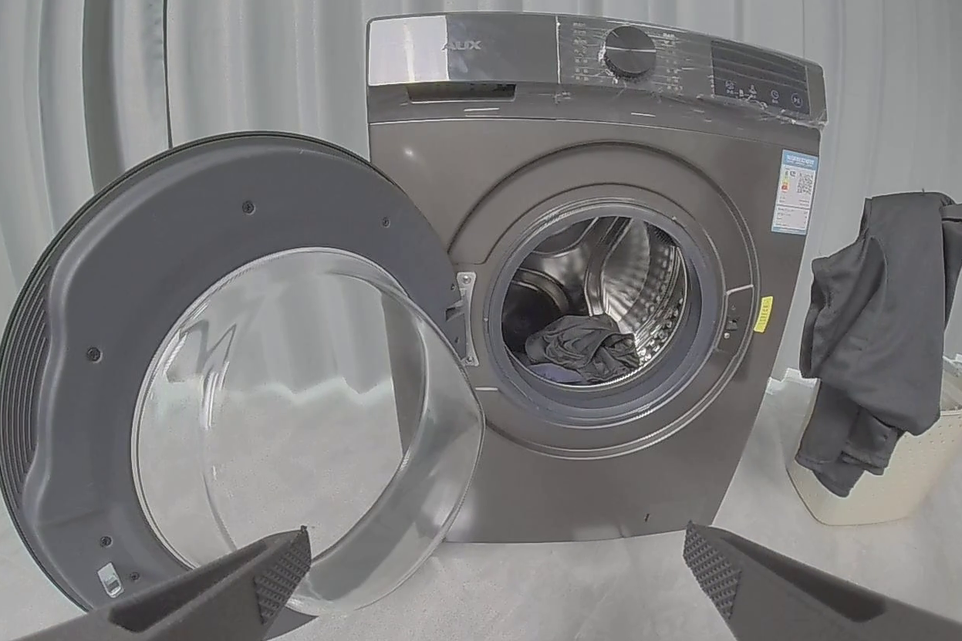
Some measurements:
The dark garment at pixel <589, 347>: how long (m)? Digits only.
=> 0.196
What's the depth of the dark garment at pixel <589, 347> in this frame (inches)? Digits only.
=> 27.1
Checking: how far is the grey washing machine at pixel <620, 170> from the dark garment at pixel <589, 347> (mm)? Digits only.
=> 324
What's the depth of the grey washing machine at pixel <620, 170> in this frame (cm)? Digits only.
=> 45.8
